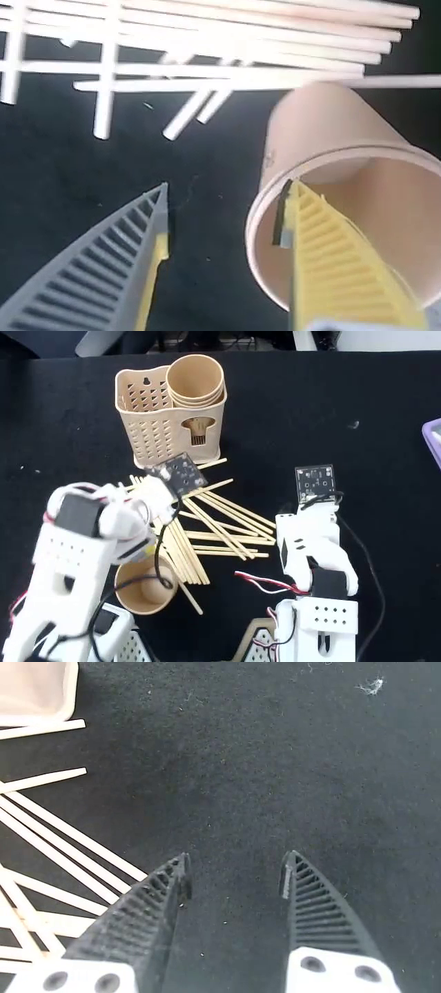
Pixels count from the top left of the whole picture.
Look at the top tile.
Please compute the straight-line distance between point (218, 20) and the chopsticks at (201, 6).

~12 mm

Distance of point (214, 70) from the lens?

~238 mm

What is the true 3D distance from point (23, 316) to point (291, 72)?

~181 mm

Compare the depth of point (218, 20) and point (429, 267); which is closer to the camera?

Point (429, 267)

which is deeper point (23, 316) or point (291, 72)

Point (291, 72)

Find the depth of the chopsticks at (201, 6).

~228 mm

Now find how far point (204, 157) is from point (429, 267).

~131 mm

